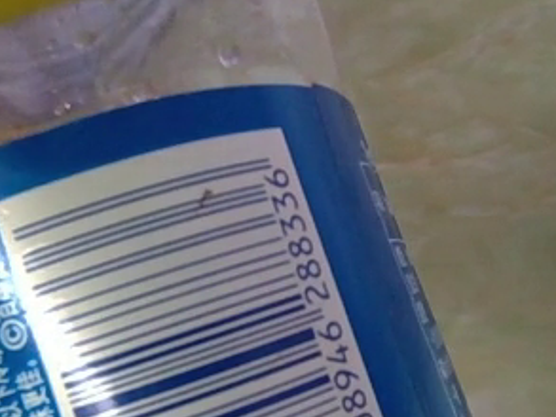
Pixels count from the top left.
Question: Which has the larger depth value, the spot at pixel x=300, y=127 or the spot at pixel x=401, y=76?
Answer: spot at pixel x=401, y=76

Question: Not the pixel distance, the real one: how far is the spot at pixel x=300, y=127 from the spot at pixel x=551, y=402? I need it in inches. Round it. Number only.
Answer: 10

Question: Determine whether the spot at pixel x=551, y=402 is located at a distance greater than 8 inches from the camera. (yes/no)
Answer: Yes.

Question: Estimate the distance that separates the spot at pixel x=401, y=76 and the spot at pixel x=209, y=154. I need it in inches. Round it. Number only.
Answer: 18

